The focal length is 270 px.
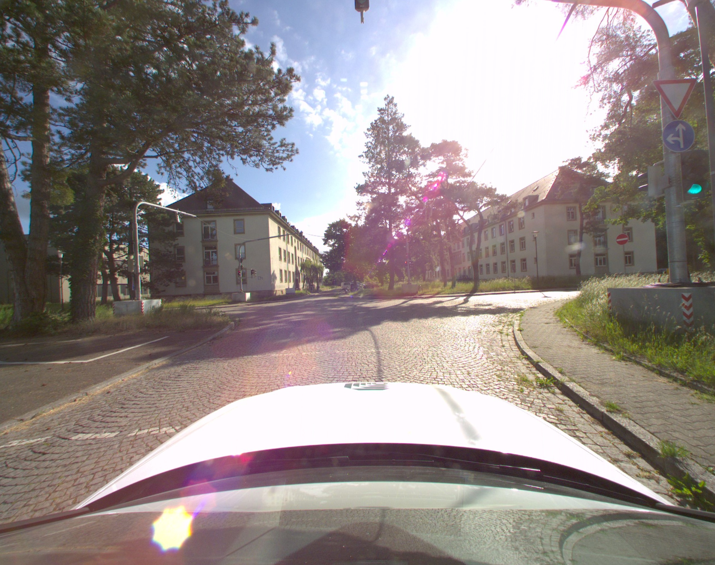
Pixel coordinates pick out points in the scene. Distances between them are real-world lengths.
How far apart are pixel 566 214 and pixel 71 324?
169ft

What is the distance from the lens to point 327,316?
40.5 ft

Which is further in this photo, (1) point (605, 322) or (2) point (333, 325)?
(2) point (333, 325)

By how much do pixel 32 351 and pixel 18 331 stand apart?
422 cm

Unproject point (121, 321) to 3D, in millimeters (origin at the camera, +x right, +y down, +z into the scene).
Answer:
(-9943, 1639, 11038)

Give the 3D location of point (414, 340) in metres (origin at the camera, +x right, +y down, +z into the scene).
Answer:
(1.31, 1.47, 6.76)

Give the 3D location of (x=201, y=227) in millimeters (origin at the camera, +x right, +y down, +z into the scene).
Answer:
(-22436, -7350, 37244)

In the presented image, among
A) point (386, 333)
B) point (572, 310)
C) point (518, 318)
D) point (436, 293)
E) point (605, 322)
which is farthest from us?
point (436, 293)

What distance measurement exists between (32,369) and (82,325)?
6.27 metres

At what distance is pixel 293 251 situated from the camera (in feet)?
173

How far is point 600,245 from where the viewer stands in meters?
39.5

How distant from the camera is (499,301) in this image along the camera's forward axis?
16199 mm

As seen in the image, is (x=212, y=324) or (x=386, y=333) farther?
(x=212, y=324)

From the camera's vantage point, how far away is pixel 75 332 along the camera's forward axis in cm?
951

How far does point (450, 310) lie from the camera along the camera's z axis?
12877 millimetres

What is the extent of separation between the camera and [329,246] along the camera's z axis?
166 feet

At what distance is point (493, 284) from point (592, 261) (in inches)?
969

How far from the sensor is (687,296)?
4398 mm

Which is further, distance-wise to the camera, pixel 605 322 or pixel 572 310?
pixel 572 310

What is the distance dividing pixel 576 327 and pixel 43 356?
1304 cm

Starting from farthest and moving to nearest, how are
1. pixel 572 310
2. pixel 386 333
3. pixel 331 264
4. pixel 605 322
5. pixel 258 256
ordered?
pixel 331 264 > pixel 258 256 > pixel 572 310 > pixel 386 333 > pixel 605 322

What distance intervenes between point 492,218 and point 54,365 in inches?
1088

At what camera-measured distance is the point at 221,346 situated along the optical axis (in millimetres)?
7261
